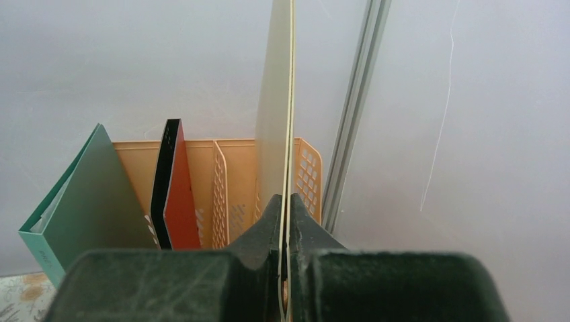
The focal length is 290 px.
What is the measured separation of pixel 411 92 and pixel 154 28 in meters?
0.417

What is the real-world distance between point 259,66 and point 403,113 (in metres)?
0.263

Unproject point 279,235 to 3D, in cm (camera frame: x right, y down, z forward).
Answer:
(-0.2, 2.2, 9.1)

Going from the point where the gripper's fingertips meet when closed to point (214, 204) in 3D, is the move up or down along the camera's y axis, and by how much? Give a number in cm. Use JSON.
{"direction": "down", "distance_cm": 5.2}

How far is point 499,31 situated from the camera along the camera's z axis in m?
0.333

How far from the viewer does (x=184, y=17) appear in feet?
1.491

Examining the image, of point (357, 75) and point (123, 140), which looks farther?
point (357, 75)

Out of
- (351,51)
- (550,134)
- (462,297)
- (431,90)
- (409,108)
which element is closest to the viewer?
(462,297)

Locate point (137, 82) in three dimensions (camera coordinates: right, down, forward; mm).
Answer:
(-247, -136, 475)

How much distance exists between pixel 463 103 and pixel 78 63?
55.9 cm

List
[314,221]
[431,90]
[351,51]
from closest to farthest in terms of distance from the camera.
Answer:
[314,221] < [431,90] < [351,51]

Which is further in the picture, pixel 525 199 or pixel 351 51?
pixel 351 51

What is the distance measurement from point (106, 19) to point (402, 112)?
0.482 meters

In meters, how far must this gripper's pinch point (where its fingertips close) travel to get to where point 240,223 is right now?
0.449

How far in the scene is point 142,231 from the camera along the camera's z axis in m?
0.451

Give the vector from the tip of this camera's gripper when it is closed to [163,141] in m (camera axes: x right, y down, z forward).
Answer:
(-0.153, -0.046, 0.210)

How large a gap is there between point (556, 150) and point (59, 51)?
63.9cm

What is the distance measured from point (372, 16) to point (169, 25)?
1.155ft

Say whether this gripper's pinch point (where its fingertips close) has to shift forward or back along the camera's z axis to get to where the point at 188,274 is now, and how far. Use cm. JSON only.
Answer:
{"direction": "back", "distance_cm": 11.7}

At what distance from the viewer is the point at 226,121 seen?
1.806 feet

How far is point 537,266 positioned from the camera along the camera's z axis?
0.303 m

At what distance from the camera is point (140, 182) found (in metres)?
0.461

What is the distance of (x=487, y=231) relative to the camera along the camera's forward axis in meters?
0.352

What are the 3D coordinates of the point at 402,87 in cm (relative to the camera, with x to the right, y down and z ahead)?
(19.2, -12.9, 48.5)

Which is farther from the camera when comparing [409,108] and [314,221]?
[409,108]

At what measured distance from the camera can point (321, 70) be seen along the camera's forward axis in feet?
1.847

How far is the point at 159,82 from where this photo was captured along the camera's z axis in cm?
48.5
